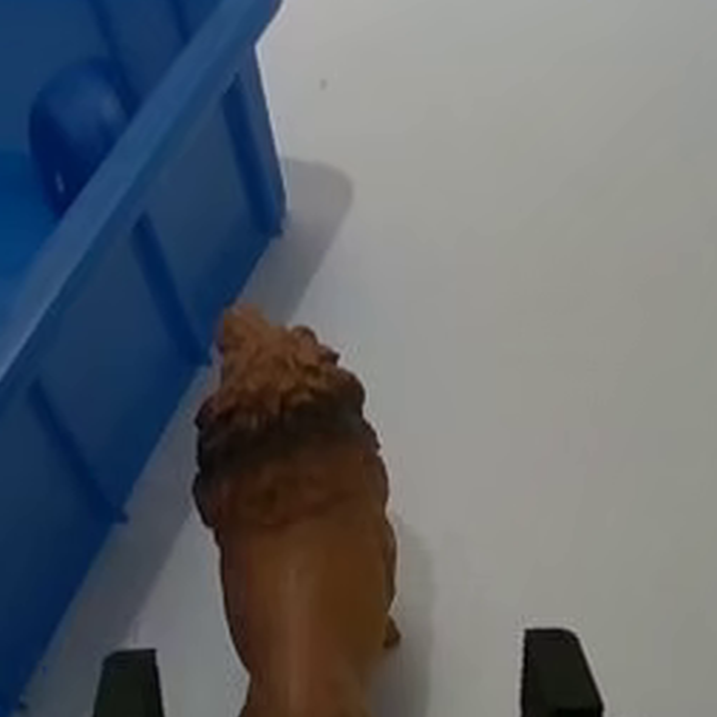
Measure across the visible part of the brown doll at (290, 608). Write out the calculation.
Physical size ~ 2.9 cm
Opposite edges: (229, 617), (395, 595)
Size in the image = sqrt((395 - 229)**2 + (617 - 595)**2) = 167 px
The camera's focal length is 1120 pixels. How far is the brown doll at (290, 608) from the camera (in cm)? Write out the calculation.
Depth = focal length * physical size / size in the image = 1120 * 2.9 / 167 = 19.4 cm
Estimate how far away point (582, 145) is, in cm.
31.0
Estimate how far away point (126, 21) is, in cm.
28.1
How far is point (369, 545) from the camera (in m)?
0.186
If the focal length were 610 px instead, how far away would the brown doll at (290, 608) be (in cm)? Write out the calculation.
Depth = focal length * physical size / size in the image = 610 * 2.9 / 167 = 10.6 cm
